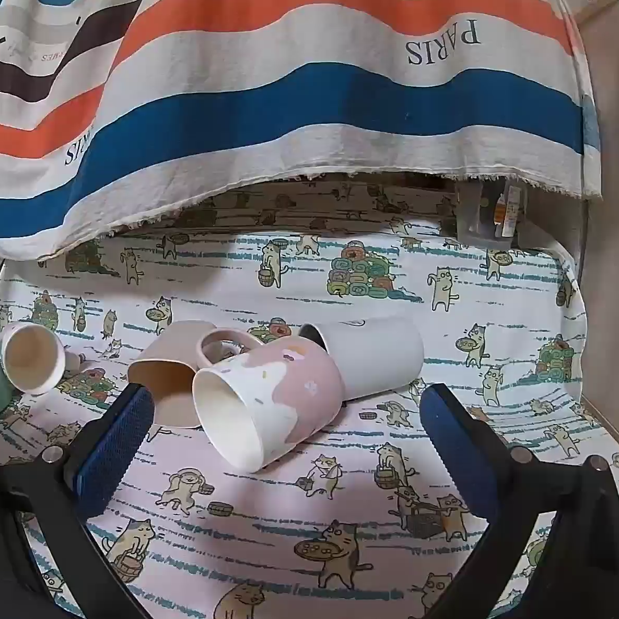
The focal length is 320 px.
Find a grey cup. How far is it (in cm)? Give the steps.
Pixel: (371, 358)
Opposite edges: (359, 319), (366, 395)
Size in pixels = √((366 - 359)² + (395 - 319)²) = 76 px
Physical size ≈ 7.2 cm
Distance from the camera = focal length × physical size / size in pixels = 320 × 7.2 / 76 = 30.3 cm
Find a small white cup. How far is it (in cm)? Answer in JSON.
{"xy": [29, 355], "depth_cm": 28.0}
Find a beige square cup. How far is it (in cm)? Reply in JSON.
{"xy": [170, 378], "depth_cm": 30.0}
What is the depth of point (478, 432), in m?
0.072
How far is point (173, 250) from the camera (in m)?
0.381
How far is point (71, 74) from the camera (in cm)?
30.8
